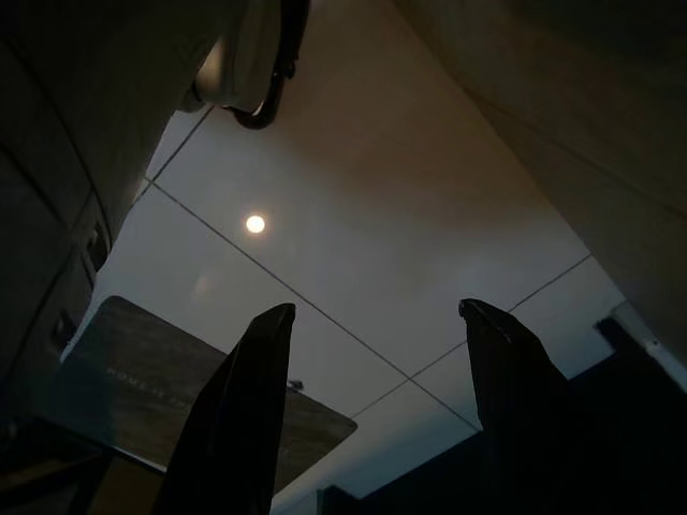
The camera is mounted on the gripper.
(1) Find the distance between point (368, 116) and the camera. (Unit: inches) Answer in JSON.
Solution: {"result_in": 22.8}
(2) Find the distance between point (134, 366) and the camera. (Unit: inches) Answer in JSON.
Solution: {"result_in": 32.3}
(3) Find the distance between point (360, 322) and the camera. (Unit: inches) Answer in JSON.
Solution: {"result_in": 30.5}
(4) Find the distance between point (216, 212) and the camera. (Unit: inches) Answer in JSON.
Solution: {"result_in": 26.0}
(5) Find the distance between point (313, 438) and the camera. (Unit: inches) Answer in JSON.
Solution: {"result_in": 36.2}
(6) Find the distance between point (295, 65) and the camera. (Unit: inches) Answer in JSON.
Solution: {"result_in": 21.4}
